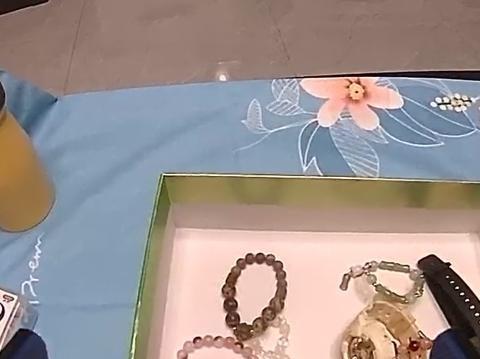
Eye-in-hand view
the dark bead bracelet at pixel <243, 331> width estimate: 48 millimeters
